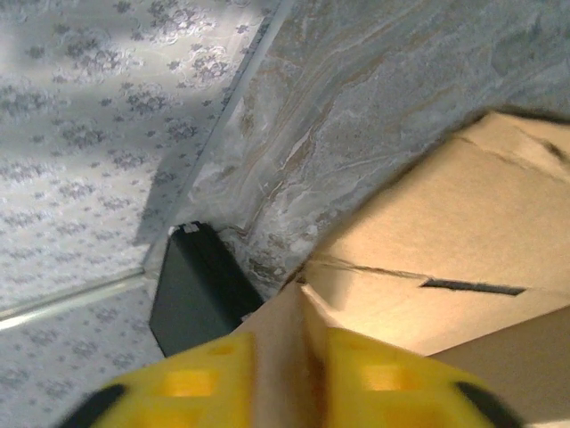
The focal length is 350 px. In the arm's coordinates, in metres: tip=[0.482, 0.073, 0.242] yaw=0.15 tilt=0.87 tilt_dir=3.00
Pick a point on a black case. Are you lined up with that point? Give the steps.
Black case: at (205, 298)
Spot straight below the gripper: (532, 214)
Gap right in the image: about -0.347 m
Gap up in the image: about -0.158 m
Image right, in the arm's axes = (cos(yaw), sin(yaw)) = (cos(0.15), sin(0.15)) = (0.989, 0.149)
Image up, in the arm's axes = (-sin(yaw), cos(yaw)) = (-0.149, 0.989)
Move = gap right * image right + gap up * image up = -0.347 * (0.989, 0.149) + (-0.158) * (-0.149, 0.989) = (-0.320, -0.208) m
Goal = tip + move = (0.482, 0.073) + (-0.320, -0.208) = (0.162, -0.135) m
Length of the move = sqrt((-0.320)^2 + (-0.208)^2) = 0.382 m
Lined up (within 0.02 m)? 0.382 >= 0.02, so no
